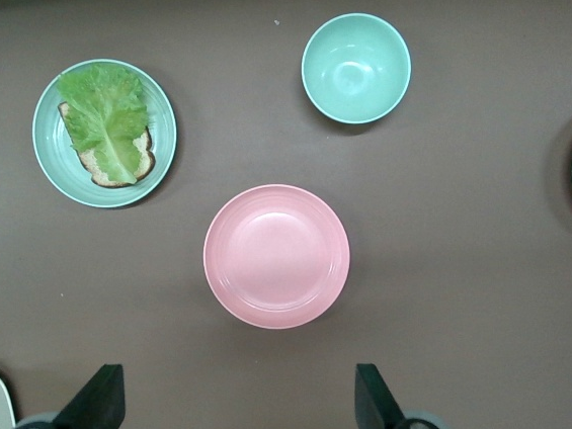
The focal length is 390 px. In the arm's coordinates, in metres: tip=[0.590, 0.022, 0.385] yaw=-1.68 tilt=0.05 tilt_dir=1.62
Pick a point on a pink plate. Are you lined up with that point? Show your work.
Pink plate: pixel (276, 250)
Where the gripper would land: (272, 242)
Gap right in the image ~ 0.006 m
Gap up in the image ~ -0.011 m
Image right, in the arm's axes = (cos(yaw), sin(yaw)) = (cos(-1.68), sin(-1.68)) = (-0.109, -0.994)
Image up, in the arm's axes = (-sin(yaw), cos(yaw)) = (0.994, -0.109)
Move = gap right * image right + gap up * image up = 0.006 * (-0.109, -0.994) + (-0.011) * (0.994, -0.109) = (-0.012, -0.005) m
Goal = tip + move = (0.590, 0.022) + (-0.012, -0.005) = (0.578, 0.017) m
Length of the move = sqrt((-0.012)**2 + (-0.005)**2) = 0.013 m
Lined up (within 0.02 m)? 0.013 < 0.02, so yes
